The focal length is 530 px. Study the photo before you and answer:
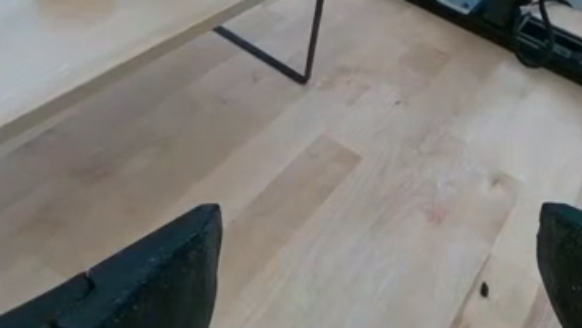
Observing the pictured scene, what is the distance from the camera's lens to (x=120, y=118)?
51.0cm

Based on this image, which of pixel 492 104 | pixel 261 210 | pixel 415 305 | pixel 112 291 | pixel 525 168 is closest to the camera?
pixel 112 291

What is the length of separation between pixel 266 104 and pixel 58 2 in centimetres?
22.7

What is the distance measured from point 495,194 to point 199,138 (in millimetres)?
287

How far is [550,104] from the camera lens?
597 mm

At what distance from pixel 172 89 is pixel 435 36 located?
33.6cm

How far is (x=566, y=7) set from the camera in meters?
0.739

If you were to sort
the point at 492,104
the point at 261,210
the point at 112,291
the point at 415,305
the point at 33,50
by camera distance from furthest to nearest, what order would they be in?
the point at 492,104
the point at 261,210
the point at 415,305
the point at 33,50
the point at 112,291

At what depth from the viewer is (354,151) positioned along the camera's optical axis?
515 millimetres

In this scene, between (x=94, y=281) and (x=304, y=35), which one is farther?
(x=304, y=35)

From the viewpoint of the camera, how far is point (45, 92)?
31.5 cm

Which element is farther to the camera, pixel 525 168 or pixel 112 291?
pixel 525 168

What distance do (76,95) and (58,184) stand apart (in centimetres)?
15.7

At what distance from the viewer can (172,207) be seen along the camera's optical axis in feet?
1.484

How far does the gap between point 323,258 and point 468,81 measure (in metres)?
0.304

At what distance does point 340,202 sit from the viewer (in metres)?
0.474

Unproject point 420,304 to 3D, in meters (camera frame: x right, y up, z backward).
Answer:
(0.102, -0.109, -0.417)

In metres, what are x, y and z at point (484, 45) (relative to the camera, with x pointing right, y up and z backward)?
(0.250, 0.153, -0.660)

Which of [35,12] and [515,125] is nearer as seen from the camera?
[35,12]

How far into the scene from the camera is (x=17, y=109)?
1.002 feet

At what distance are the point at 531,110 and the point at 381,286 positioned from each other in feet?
0.998

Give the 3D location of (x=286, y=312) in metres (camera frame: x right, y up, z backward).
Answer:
(-0.003, -0.109, -0.403)

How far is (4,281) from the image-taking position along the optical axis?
396mm
